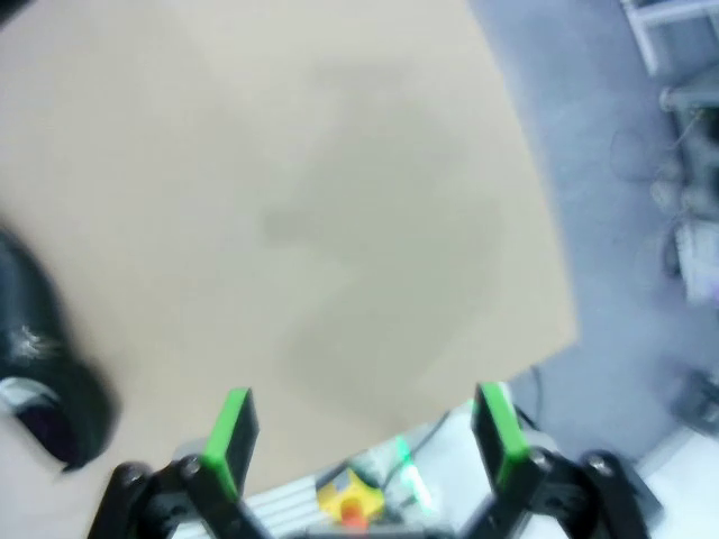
[request] Could you estimate how far the surface at (660, 310) is from the camera?
A: 171.5 centimetres B: 103.7 centimetres
[reply] A
[request] Depth check: which is nearer the camera, the surface at (599, 476) or the surface at (221, 45)?
A: the surface at (221, 45) B: the surface at (599, 476)
[reply] B
[request] Is it the case that the surface at (648, 501) is closer to the camera than the surface at (582, 512)?
A: Yes B: No
[reply] B
[request] What's farther from the viewpoint: the surface at (167, 21) or the surface at (396, 421)?
A: the surface at (396, 421) B: the surface at (167, 21)
[reply] A
